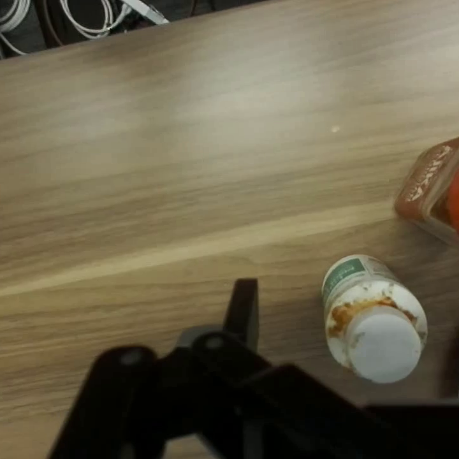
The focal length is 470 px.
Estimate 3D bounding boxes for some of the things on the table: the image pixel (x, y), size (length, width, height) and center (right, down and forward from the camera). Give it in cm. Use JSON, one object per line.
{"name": "white bottle", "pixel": [375, 327], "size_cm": [3.8, 3.6, 9.6], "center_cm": [6.2, 3.3, 20.9]}

